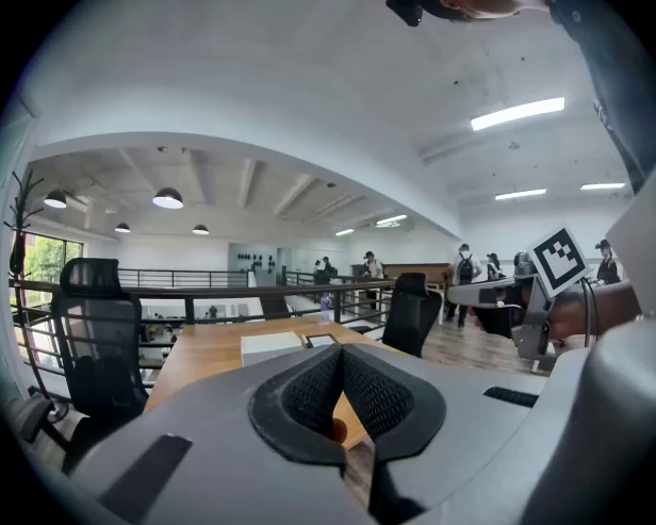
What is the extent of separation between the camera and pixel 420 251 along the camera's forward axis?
4.923 metres

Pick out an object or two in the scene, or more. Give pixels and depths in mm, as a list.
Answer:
- pale slab (272,345): 619 mm

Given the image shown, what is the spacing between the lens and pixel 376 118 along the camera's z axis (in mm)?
1941

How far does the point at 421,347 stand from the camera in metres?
0.948

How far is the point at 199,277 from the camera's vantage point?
191.33 inches

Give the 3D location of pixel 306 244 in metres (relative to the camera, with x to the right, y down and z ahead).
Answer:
(-0.889, -0.737, 6.506)

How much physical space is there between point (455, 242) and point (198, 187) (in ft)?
25.734

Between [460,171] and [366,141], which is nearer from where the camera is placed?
[366,141]

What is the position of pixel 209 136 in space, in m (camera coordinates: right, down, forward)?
(-0.951, -0.995, 0.931)

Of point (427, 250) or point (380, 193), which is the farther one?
point (427, 250)

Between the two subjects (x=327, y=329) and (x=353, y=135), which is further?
(x=353, y=135)

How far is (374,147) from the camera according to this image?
6.311 ft

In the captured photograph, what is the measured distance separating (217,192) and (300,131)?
15.760ft

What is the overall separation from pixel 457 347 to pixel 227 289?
3.051m

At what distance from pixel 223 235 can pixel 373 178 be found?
5.376m

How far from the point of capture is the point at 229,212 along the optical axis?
5.218m

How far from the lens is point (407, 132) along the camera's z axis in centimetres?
221.9

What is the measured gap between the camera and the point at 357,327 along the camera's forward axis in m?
1.327
